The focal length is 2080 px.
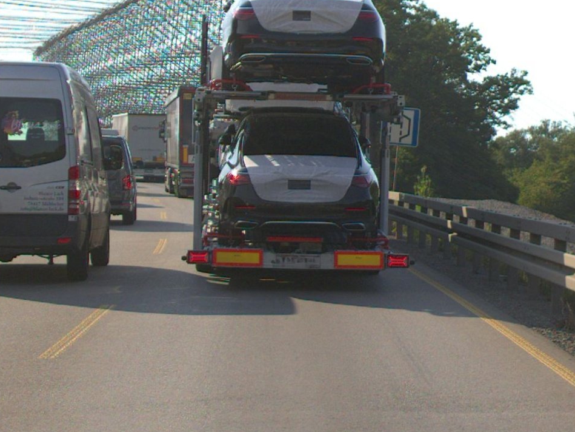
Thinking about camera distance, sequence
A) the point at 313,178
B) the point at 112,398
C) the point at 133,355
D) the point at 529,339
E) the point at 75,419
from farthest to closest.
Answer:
the point at 313,178 → the point at 529,339 → the point at 133,355 → the point at 112,398 → the point at 75,419

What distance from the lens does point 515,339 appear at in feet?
58.1

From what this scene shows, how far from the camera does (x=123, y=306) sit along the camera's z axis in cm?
2084

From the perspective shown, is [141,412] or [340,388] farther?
[340,388]

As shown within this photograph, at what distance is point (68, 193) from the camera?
24.0 m

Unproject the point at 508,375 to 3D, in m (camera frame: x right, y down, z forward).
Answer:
(1.56, 1.12, 14.68)

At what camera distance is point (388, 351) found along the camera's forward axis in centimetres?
1647

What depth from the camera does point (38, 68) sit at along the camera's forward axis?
24049 millimetres

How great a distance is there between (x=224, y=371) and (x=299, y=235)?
33.4 feet

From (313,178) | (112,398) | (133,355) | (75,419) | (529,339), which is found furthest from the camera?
(313,178)

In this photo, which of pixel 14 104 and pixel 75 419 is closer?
pixel 75 419

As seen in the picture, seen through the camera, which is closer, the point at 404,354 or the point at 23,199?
the point at 404,354

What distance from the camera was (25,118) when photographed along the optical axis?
23990 mm

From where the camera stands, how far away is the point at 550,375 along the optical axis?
14.6 meters

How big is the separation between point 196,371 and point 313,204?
8215 millimetres

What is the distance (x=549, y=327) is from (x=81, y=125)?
7.04 m

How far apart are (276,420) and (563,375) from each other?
341cm

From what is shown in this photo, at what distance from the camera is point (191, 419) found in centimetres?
1213

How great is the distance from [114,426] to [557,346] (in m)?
6.45

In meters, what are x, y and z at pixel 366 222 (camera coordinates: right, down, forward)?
(0.88, 0.08, 23.22)

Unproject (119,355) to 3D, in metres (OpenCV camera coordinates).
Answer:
(-1.26, 1.04, 15.58)

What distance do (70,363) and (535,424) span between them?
4.52m

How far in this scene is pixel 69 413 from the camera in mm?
12210
